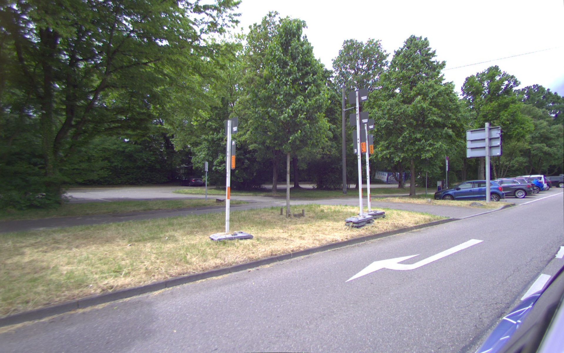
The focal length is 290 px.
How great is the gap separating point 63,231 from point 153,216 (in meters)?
3.30

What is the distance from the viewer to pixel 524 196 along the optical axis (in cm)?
2072

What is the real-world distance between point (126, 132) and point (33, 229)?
7.80 metres

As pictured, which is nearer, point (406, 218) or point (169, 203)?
point (406, 218)

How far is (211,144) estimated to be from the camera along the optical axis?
78.7 feet

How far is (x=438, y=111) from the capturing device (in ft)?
69.9

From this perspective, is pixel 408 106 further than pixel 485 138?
Yes

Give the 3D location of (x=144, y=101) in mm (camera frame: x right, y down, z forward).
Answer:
(-6138, -3127, 13337)

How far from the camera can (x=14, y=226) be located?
8299mm

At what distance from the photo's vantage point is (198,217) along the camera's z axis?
9.64m

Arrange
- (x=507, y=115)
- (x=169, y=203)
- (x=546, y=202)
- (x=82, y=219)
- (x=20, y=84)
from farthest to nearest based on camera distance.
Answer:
(x=507, y=115) > (x=546, y=202) > (x=169, y=203) > (x=20, y=84) > (x=82, y=219)

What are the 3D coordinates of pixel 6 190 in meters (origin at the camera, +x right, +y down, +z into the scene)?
(-10.59, 0.64, 11.36)

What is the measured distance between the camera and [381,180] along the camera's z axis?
50.0m

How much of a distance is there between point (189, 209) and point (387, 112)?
1403 cm

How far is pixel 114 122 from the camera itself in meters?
12.9

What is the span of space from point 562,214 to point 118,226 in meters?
16.5

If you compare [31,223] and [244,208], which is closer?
[31,223]

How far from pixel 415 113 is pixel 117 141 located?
3266 cm

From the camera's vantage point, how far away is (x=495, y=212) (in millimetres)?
12761

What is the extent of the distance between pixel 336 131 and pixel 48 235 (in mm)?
23645

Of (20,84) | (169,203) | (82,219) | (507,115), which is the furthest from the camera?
(507,115)

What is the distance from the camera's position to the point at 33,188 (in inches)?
456

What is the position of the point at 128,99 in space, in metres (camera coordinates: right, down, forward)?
(-6.27, -2.96, 12.21)
